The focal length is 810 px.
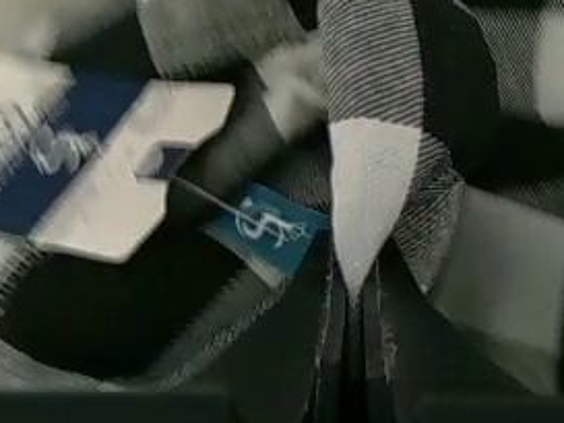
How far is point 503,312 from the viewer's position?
0.140 meters

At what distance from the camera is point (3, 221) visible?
0.184 m

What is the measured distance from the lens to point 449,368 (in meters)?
0.084

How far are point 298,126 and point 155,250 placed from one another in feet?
0.126

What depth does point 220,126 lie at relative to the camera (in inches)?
6.79

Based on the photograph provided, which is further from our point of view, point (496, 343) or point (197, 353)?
point (197, 353)

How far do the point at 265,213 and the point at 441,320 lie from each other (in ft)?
0.215

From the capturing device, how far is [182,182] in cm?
16.9

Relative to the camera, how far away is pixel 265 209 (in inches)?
6.29

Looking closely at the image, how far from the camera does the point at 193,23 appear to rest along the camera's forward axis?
18.8cm

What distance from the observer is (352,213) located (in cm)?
12.2

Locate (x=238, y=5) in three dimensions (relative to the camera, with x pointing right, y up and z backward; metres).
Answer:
(-0.010, 0.048, -0.185)

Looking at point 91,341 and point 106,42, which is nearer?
point 91,341

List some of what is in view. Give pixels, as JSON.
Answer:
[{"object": "shirt", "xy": [534, 207]}]

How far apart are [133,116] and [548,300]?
9.9 centimetres

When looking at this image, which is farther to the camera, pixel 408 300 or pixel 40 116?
pixel 40 116

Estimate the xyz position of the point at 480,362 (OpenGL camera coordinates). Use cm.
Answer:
(2.1, -1.6, -8.7)

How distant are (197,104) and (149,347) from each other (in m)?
0.053
